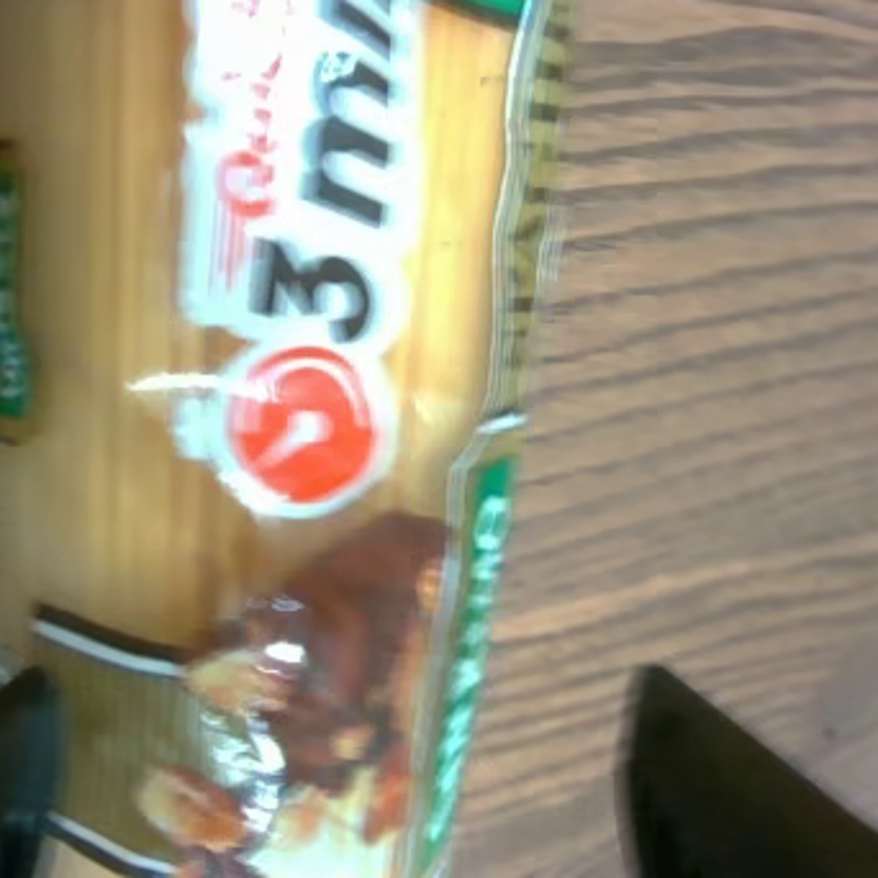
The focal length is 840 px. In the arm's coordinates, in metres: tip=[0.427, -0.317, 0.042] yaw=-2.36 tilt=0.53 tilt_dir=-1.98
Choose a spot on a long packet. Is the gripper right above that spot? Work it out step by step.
Long packet: at (268, 252)
Going straight down, the gripper lands at: (324, 712)
Offset right in the image ≈ -0.006 m
Offset up in the image ≈ 0.052 m
Image right, in the arm's axes = (cos(yaw), sin(yaw)) = (cos(-2.36), sin(-2.36)) = (-0.710, -0.704)
Image up, in the arm's axes = (-sin(yaw), cos(yaw)) = (0.704, -0.710)
Move = offset right × image right + offset up × image up = -0.006 × (-0.710, -0.704) + 0.052 × (0.704, -0.710) = (0.041, -0.033) m
Target = tip + move = (0.427, -0.317) + (0.041, -0.033) = (0.468, -0.350) m
Distance to move = √(0.041² + (-0.033)²) = 0.053 m
Lined up (within 0.02 m)? 0.053 ≥ 0.02, so no
